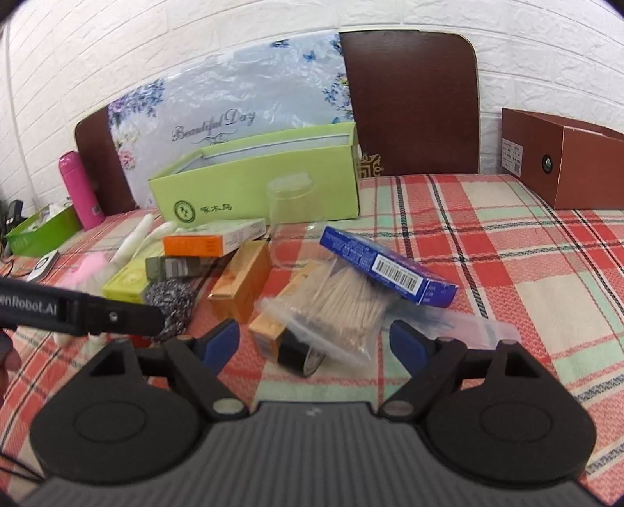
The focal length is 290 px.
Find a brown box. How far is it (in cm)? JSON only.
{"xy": [237, 289], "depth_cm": 22.0}
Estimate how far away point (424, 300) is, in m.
0.176
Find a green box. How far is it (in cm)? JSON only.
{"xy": [219, 182], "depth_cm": 33.7}
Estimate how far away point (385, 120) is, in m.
0.414
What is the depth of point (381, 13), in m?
0.335
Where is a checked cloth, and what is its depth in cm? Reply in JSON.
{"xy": [531, 266], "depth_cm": 22.0}
